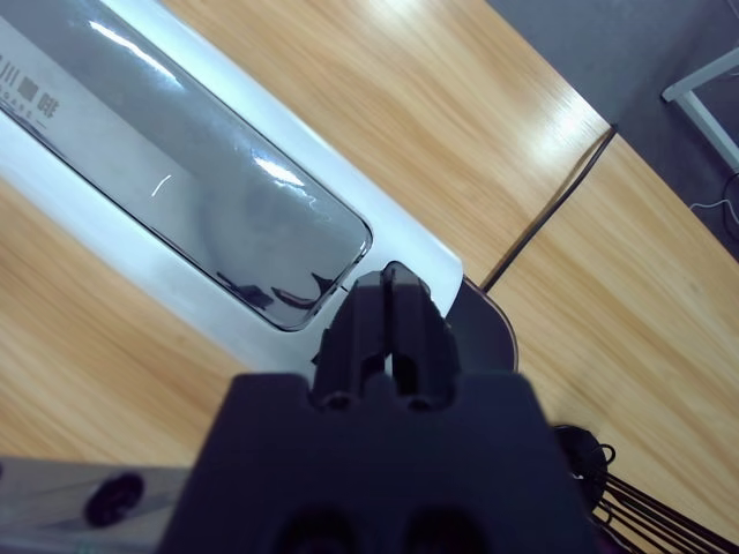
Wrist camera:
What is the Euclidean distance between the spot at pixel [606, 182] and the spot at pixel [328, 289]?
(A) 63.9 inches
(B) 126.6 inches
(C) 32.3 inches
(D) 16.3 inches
(D) 16.3 inches
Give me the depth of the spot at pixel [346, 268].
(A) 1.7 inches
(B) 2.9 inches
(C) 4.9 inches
(C) 4.9 inches
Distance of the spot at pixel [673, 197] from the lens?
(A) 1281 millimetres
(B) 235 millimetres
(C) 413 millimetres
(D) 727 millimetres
(C) 413 millimetres
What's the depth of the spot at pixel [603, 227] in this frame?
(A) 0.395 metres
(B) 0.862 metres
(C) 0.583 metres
(A) 0.395 metres
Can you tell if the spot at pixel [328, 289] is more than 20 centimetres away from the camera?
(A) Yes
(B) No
(B) No
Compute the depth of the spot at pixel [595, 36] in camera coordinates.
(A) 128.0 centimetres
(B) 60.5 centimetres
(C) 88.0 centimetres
(A) 128.0 centimetres
